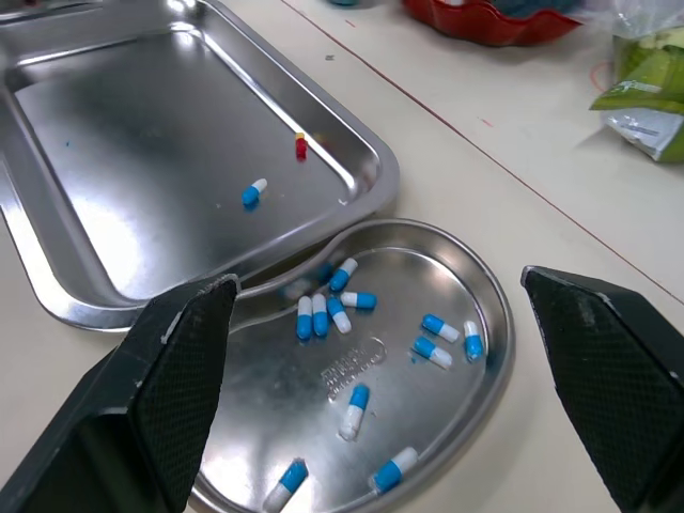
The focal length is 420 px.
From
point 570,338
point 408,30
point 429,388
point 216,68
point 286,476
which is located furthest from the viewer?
point 408,30

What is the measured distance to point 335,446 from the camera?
179 mm

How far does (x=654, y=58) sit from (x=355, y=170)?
221 mm

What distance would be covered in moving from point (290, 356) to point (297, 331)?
0.01 m

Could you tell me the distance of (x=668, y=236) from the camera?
274mm

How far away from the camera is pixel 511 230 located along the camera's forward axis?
26.3 cm

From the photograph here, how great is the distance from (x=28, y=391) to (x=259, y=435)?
0.329 feet

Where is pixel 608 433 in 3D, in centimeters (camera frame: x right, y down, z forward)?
(4.6, 3.1, 7.2)

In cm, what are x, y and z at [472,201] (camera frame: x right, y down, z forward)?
(8.6, -3.7, 27.5)

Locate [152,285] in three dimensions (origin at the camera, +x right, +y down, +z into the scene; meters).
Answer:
(-0.101, 0.015, 0.220)

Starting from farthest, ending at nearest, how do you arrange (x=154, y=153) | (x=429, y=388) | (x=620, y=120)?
(x=620, y=120)
(x=154, y=153)
(x=429, y=388)

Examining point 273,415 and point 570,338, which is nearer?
point 570,338

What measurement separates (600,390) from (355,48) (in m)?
0.38

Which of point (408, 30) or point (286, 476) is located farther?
point (408, 30)

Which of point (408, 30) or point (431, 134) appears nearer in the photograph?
point (431, 134)

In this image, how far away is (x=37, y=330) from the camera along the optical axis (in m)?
0.19

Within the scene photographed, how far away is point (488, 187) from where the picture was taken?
286mm

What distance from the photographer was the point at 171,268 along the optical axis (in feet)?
0.75

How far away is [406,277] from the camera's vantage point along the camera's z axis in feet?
0.77

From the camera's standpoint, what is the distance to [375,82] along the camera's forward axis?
35.2 centimetres

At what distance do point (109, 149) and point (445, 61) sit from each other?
0.965 ft

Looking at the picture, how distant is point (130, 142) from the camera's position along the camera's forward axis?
284 mm

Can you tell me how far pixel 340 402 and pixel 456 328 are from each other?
72 mm
